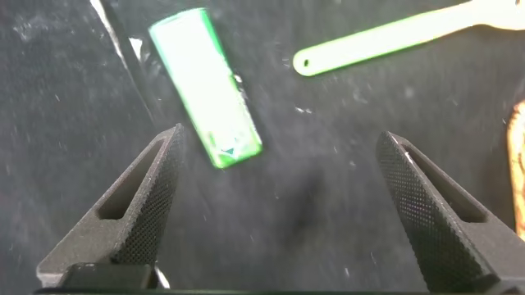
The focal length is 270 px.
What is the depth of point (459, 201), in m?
0.088
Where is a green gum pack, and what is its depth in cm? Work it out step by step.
Position in the image: (184, 39)
Opposite edges: (174, 16), (239, 160)
Size in the image = sqrt((239 - 174)**2 + (160 - 16)**2) = 158 px
Physical size ~ 8.1 cm
Distance from the camera = focal length * physical size / size in the image = 270 * 8.1 / 158 = 13.8 cm
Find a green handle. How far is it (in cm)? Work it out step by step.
Position in the image: (413, 31)
Opposite edges: (294, 66), (474, 12)
Size in the image = sqrt((474 - 294)**2 + (66 - 12)**2) = 188 px
Physical size ~ 11.3 cm
Distance from the camera = focal length * physical size / size in the image = 270 * 11.3 / 188 = 16.2 cm
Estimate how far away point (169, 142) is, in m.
0.110
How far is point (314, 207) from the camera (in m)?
0.187
